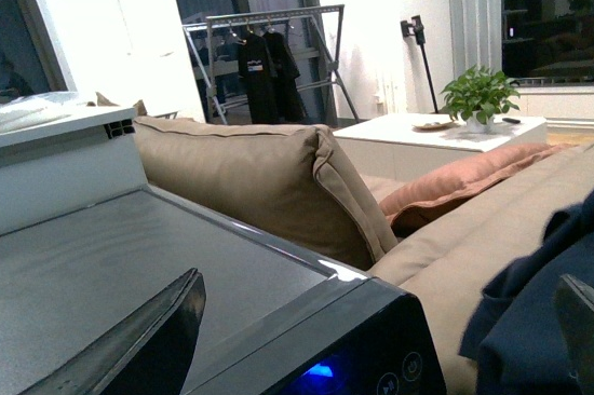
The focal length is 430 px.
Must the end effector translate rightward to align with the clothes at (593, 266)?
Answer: Yes
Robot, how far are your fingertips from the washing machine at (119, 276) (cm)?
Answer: My estimate: 33.6 cm.
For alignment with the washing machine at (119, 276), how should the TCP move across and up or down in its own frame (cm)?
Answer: Go 19.5 cm left and 17.2 cm down.
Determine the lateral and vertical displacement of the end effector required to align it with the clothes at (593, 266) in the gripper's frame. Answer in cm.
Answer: It's 13.8 cm right and 8.4 cm down.
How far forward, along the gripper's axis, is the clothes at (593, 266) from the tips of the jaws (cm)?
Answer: I'd say 11.4 cm.
